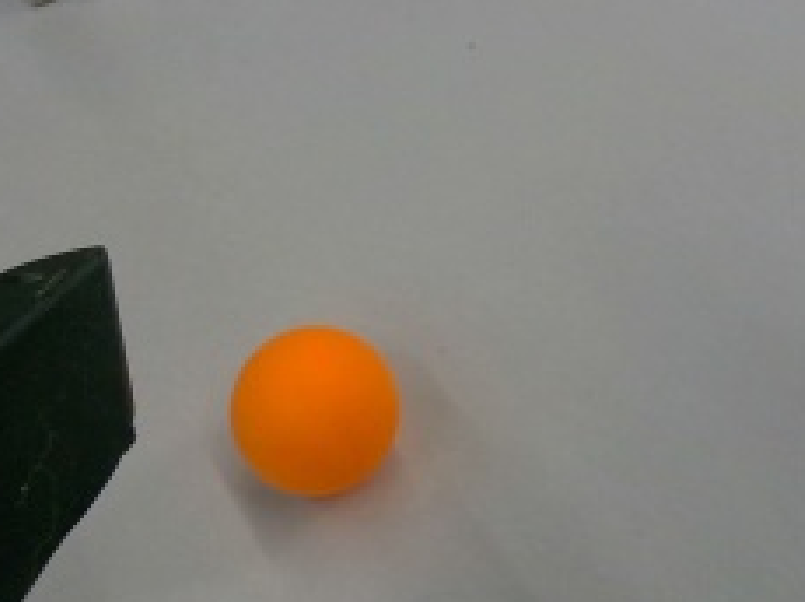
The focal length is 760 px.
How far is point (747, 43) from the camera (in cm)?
31.3
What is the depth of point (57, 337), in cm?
7.5
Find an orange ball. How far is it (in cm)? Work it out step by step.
Pixel: (313, 411)
Edge pixels: (315, 327), (315, 495)
Apparent size = 495 - 327 = 168 px
True size ~ 3.9 cm
Distance from the camera = focal length * true size / apparent size = 760 * 3.9 / 168 = 17.6 cm
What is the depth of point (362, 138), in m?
0.277
